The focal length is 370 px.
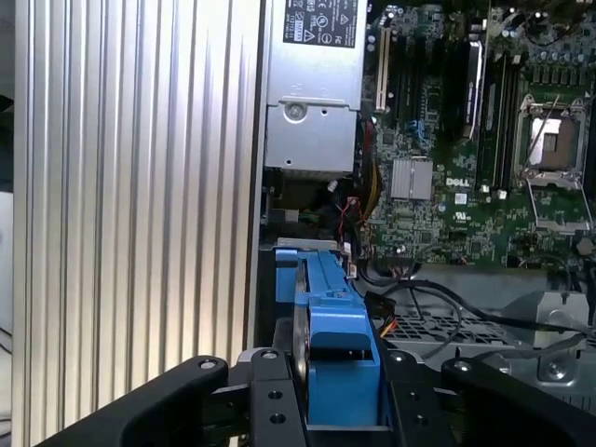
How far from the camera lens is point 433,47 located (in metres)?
0.397

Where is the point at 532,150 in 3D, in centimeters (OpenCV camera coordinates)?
(26.0, -8.6, 40.5)

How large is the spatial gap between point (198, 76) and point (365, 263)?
284 mm

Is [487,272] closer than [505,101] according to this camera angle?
No

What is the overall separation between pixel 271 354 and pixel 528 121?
1.379 ft

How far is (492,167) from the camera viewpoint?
0.400 meters

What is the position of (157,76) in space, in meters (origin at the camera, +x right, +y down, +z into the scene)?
(-0.160, -0.171, 0.414)

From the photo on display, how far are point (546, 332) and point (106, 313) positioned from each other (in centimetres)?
46.5

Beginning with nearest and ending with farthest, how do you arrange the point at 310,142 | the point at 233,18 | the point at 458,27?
the point at 310,142 → the point at 458,27 → the point at 233,18

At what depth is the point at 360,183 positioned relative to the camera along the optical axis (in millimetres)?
346

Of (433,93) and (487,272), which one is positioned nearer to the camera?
(433,93)

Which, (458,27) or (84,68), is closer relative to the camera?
(458,27)

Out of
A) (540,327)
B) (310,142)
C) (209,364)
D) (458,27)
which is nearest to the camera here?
(209,364)

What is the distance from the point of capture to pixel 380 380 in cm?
10.9

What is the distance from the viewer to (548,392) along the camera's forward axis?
346 mm

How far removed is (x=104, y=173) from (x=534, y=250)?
1.624 feet

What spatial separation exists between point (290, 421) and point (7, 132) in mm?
1009

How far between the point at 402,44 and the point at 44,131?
41.2 centimetres

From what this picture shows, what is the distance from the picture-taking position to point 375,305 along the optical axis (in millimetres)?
274

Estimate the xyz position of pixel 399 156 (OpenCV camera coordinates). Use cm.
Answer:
(11.0, -7.8, 40.5)

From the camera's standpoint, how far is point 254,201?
25.5cm

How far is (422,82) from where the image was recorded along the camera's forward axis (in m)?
0.398

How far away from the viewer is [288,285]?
0.898 ft
